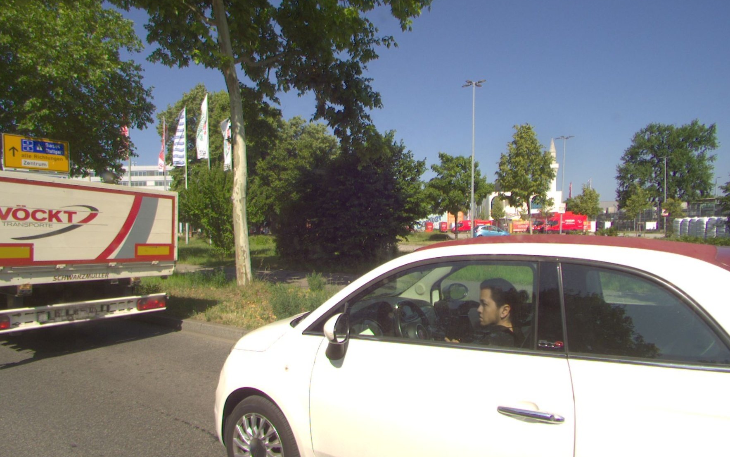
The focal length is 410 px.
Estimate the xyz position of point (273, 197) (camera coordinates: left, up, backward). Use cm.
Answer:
(603, 193, -2665)

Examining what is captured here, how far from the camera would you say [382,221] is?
15621 millimetres

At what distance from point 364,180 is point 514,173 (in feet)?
31.0

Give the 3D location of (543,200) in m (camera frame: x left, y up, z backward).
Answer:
(-8.80, 1.31, -20.13)

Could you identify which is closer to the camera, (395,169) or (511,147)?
(395,169)

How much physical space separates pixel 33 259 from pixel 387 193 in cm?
1221

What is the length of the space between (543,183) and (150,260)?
705 inches

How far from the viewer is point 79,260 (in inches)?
199

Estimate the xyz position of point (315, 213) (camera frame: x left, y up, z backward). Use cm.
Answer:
(193, 55, -1572)

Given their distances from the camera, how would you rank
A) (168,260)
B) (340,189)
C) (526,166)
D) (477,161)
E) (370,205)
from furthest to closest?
(477,161) > (526,166) > (370,205) > (340,189) > (168,260)

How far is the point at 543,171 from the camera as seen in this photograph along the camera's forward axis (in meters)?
19.6

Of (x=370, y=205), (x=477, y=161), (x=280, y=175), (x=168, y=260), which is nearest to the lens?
(x=168, y=260)

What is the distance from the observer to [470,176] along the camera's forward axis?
118 feet

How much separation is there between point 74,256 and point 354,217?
10280mm

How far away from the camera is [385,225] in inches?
607

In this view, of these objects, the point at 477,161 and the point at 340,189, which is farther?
the point at 477,161

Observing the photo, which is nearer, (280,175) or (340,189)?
(340,189)

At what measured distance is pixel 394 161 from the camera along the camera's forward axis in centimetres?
1625

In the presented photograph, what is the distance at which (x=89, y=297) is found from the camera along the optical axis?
262 inches

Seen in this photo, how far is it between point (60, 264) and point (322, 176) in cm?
1182

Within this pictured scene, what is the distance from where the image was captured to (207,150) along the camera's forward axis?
32522mm

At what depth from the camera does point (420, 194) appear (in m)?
16.5

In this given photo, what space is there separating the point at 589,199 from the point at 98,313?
5228cm
